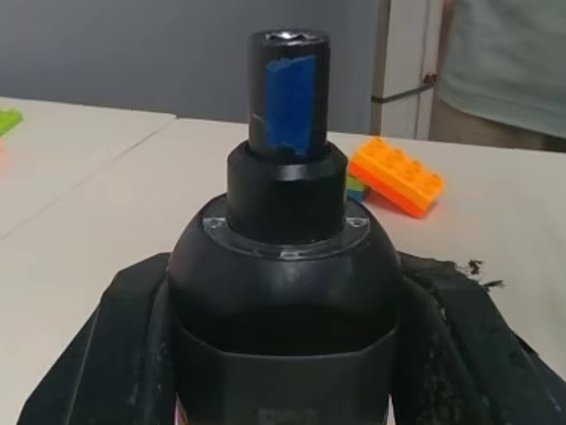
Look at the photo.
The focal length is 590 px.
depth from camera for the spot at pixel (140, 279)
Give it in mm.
83
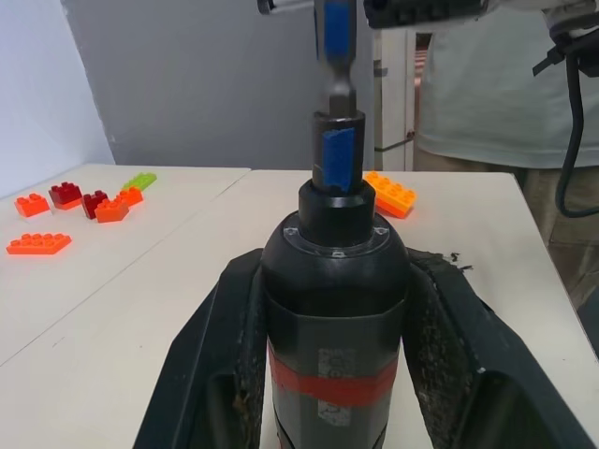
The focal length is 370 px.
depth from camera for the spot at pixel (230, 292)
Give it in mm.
73
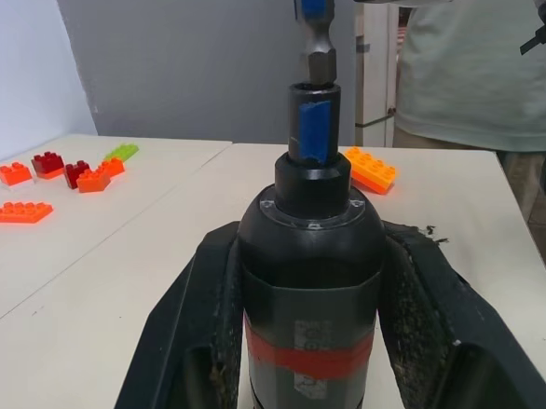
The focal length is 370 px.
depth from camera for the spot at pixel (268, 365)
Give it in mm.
88
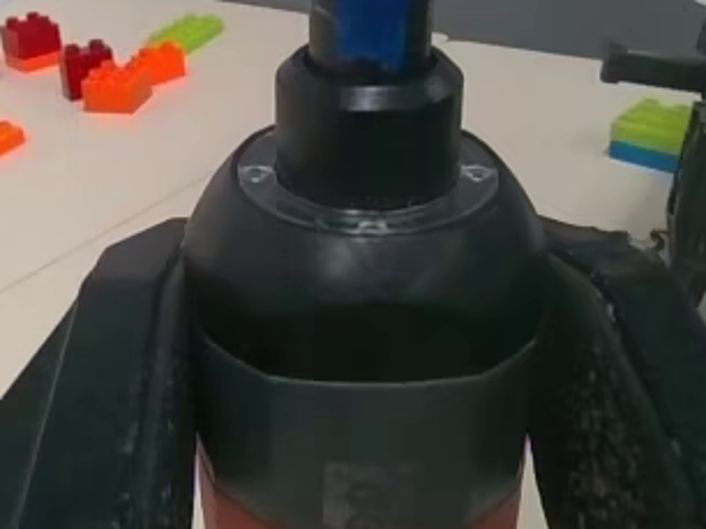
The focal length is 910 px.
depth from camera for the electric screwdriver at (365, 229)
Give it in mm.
75
